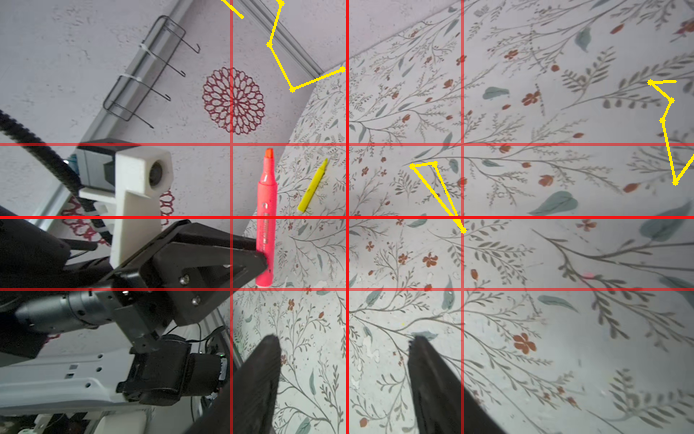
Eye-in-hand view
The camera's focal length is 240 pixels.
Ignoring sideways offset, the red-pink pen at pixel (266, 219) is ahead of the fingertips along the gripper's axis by 11 centimeters.
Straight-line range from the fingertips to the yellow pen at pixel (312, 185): 43 centimeters.
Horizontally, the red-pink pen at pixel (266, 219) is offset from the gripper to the left.
